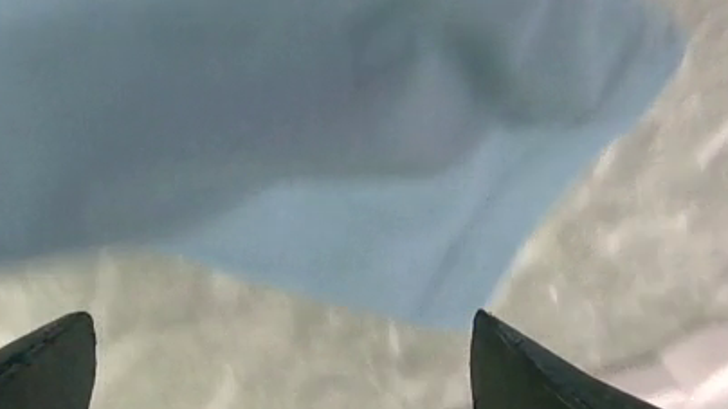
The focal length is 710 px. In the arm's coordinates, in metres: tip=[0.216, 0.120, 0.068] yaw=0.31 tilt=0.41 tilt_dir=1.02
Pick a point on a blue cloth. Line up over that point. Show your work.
Blue cloth: at (309, 54)
Going straight down, the gripper lands at: (217, 191)
Error right in the picture ~ 0.026 m
Error up in the picture ~ 0.036 m
Picture right, in the arm's axes = (cos(yaw), sin(yaw)) = (cos(0.31), sin(0.31)) = (0.952, 0.305)
Picture up, in the arm's axes = (-sin(yaw), cos(yaw)) = (-0.305, 0.952)
Move = error right * picture right + error up * picture up = 0.026 * (0.952, 0.305) + 0.036 * (-0.305, 0.952) = (0.014, 0.042) m
Goal = tip + move = (0.216, 0.120) + (0.014, 0.042) = (0.230, 0.162) m
Distance to move = sqrt(0.014**2 + 0.042**2) = 0.044 m
Already lined up (within 0.02 m)? 0.044 >= 0.02, so no
